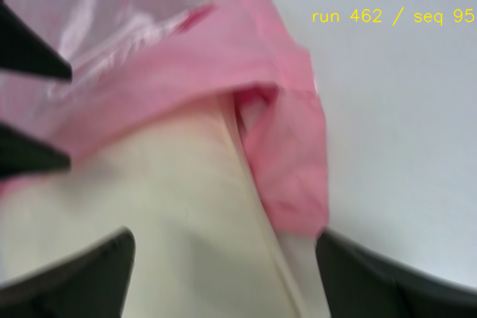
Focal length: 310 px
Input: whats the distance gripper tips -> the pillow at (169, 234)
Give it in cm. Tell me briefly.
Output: 9.8 centimeters from the fingertips.
